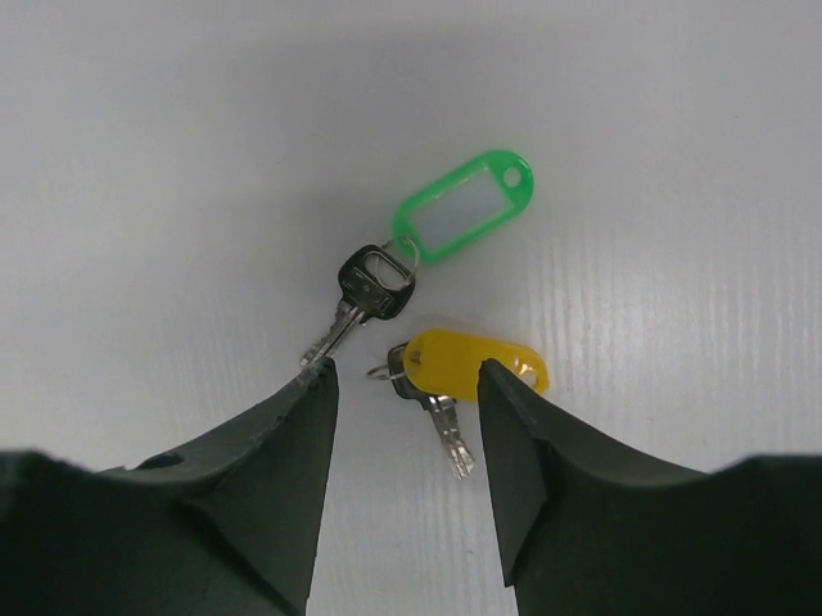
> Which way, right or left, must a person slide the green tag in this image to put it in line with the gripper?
left
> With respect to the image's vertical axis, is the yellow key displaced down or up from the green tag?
down
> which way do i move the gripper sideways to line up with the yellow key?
right
